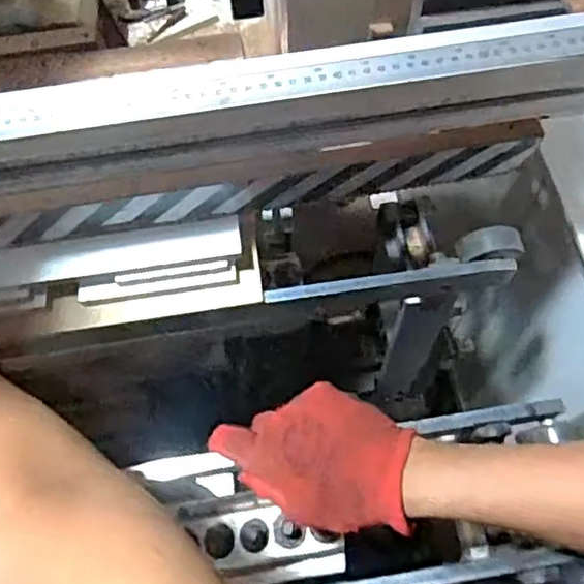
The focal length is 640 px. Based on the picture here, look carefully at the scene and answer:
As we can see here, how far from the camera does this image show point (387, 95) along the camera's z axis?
41.7 cm

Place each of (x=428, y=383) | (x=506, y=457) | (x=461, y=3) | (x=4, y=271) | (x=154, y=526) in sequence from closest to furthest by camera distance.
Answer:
1. (x=154, y=526)
2. (x=461, y=3)
3. (x=506, y=457)
4. (x=4, y=271)
5. (x=428, y=383)

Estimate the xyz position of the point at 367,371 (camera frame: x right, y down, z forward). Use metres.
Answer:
(0.112, 0.105, 1.036)

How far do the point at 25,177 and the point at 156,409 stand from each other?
0.641 meters

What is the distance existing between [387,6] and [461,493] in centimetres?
39.2

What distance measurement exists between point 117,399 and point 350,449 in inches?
23.99

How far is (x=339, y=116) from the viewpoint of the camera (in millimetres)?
433

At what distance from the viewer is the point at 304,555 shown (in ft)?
2.140

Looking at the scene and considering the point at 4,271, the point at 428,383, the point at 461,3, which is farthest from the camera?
the point at 428,383

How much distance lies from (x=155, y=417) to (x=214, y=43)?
0.617 meters

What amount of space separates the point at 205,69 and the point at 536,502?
35.0cm

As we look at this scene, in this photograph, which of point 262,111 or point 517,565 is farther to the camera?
point 517,565

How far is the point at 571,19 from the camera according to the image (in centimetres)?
40.4

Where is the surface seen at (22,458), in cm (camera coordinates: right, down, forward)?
(-14.2, 8.1, 36.9)

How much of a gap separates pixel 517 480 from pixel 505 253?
8.11 inches

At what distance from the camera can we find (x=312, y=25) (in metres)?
0.559

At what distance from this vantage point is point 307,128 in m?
0.442

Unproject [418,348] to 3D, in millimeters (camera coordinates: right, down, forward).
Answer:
(186, 71, 1014)

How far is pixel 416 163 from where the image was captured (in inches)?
20.70

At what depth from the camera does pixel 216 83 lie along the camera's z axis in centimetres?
40.1

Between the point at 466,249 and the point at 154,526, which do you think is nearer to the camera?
the point at 154,526

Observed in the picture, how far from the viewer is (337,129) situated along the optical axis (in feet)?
1.475
